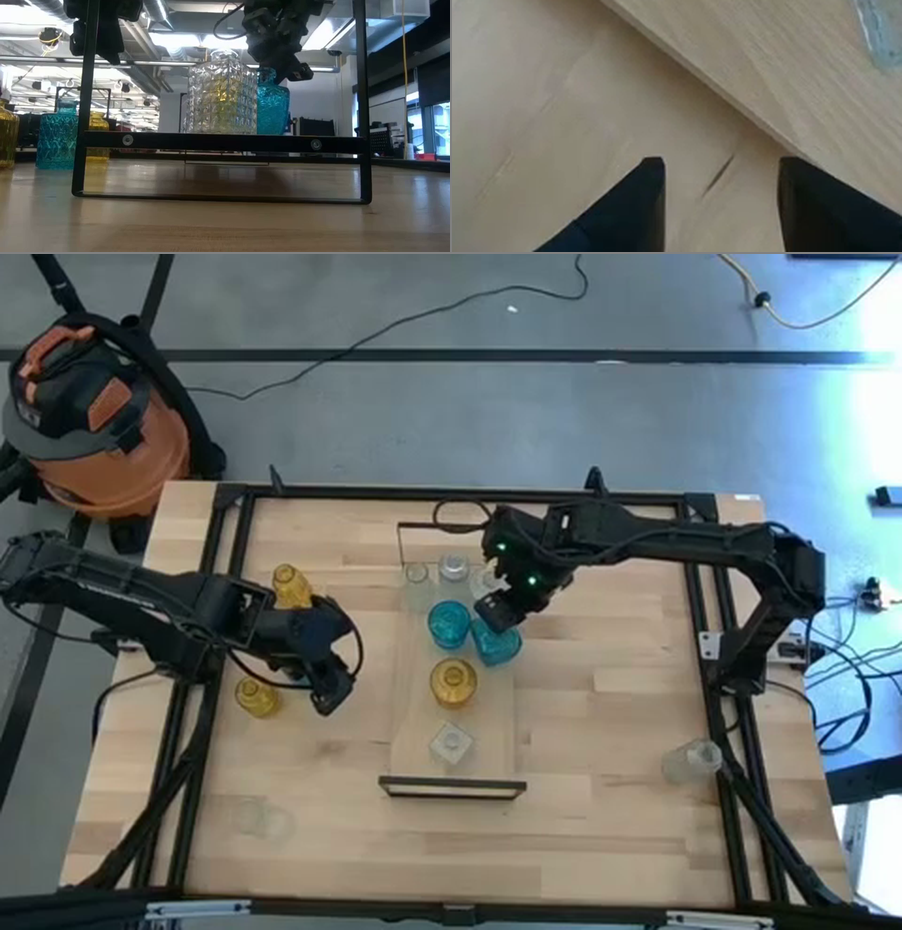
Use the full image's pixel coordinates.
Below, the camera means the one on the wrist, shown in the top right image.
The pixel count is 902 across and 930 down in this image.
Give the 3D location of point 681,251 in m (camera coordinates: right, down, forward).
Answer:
(0.002, 0.065, 0.278)

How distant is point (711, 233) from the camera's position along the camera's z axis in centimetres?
28.5

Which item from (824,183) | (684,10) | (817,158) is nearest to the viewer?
(824,183)

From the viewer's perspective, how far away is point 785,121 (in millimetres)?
254

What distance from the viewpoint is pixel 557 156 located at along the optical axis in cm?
25.6

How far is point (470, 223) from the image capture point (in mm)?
241

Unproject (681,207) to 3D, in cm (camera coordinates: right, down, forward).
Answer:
(0.2, 4.3, 27.8)

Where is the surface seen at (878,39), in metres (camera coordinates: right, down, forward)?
(0.102, -0.044, 0.262)

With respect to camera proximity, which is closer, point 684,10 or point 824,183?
point 824,183

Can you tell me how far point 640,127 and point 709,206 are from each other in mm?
57

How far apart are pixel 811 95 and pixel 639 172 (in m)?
0.179

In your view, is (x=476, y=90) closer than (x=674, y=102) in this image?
Yes

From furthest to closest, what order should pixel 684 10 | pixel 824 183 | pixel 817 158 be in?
1. pixel 817 158
2. pixel 684 10
3. pixel 824 183

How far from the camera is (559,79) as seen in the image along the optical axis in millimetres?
256

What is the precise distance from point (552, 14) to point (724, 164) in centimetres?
12.1

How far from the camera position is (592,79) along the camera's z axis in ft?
0.860

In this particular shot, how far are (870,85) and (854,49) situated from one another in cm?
2.1

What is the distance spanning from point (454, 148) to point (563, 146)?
1.97 inches

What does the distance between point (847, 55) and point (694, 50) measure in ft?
0.280

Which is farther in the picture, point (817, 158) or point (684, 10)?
point (817, 158)

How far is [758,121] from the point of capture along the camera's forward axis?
0.252 meters

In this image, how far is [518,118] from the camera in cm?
24.9

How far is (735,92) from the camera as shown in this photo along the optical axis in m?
0.245
